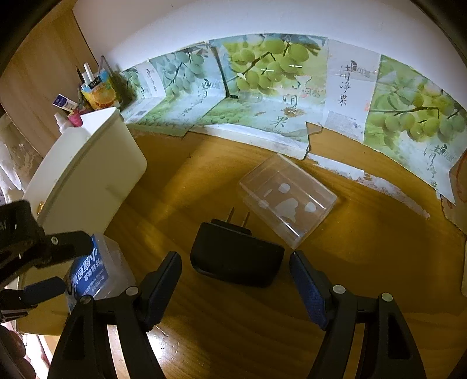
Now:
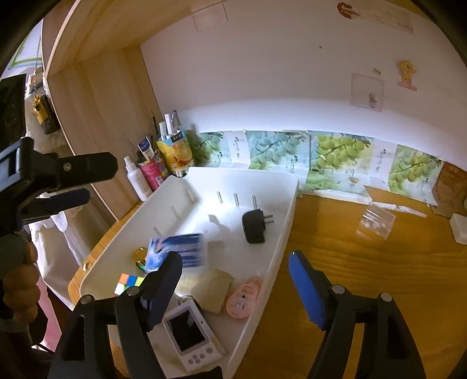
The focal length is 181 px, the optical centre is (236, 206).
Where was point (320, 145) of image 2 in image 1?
[233, 58]
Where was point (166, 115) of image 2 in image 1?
[85, 64]
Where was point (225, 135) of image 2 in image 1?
[138, 68]
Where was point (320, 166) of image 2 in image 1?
[242, 91]
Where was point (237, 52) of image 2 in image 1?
out of view
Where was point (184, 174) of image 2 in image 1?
hidden
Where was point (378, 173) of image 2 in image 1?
[344, 106]
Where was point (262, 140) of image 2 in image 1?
[167, 66]
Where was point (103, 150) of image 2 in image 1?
[38, 114]
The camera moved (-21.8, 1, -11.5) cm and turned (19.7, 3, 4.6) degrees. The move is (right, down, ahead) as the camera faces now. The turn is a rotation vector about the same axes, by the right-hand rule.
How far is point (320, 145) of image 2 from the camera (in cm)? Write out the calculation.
In image 1: (233, 58)
Lens distortion: too large to triangulate
Estimated depth ~ 35.6 cm
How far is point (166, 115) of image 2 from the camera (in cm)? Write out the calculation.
In image 1: (85, 64)
Lens distortion: too large to triangulate
Estimated depth ~ 39.5 cm
